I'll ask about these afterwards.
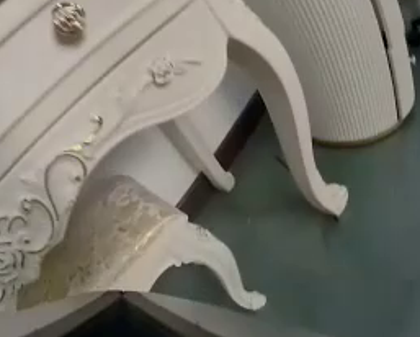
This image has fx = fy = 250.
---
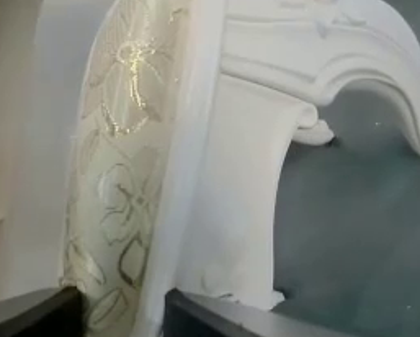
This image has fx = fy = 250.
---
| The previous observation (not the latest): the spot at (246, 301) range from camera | 0.546m |
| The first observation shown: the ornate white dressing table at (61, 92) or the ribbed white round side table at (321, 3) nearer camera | The ornate white dressing table |
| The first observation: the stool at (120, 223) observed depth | 0.359m |
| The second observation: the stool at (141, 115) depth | 0.092m |
